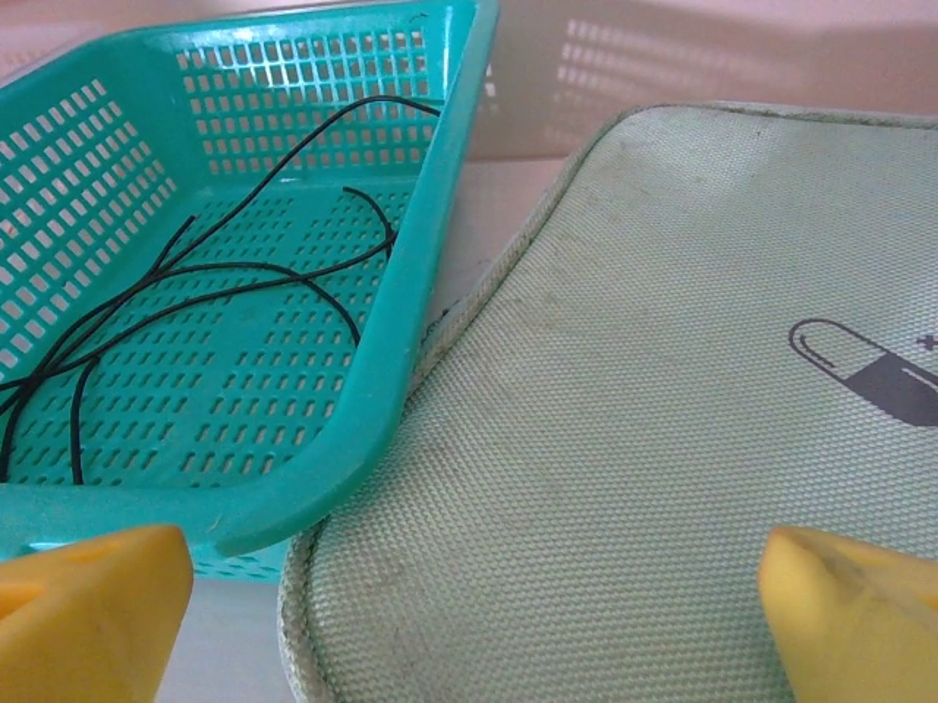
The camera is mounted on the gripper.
Which way to the teal basket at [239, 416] from the tool tip, left or right?
left

How much further along its pointing direction must the tool tip go to reach the level of the teal basket?
approximately 14.6 cm

